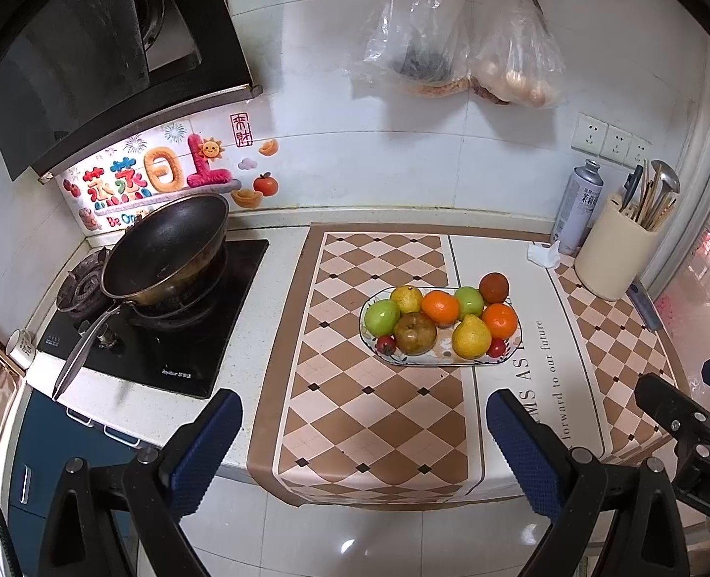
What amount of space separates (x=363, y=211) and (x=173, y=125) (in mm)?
519

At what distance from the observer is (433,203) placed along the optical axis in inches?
27.08

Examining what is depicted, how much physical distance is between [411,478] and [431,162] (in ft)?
1.971

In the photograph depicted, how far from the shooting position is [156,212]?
59.7 cm

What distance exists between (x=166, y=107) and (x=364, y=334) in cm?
59.0

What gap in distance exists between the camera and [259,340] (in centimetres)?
51.6

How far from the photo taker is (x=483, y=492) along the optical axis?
383 millimetres

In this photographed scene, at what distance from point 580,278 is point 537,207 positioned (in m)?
0.210

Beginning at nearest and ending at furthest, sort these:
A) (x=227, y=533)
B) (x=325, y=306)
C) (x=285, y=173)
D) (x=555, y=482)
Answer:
1. (x=555, y=482)
2. (x=325, y=306)
3. (x=285, y=173)
4. (x=227, y=533)

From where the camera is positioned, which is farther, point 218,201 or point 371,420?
point 218,201

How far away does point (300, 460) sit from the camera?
36.9 centimetres

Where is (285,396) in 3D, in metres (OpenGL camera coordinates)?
(-0.109, -0.166, -0.440)

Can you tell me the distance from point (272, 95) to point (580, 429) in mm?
831

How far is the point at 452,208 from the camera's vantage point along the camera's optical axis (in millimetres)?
691

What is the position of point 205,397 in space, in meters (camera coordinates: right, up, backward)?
(-0.248, -0.176, -0.435)

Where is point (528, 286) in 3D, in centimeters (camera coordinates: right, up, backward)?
(36.5, 0.7, -56.6)

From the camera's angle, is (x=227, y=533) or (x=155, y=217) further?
(x=227, y=533)

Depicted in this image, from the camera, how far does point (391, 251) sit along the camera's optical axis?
0.660 meters

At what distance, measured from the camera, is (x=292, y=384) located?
1.489 ft

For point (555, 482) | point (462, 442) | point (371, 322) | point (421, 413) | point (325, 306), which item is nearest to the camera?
point (555, 482)

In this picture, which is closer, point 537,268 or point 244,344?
point 244,344

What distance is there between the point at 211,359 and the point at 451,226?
2.001ft

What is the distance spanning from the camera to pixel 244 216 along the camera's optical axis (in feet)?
2.417
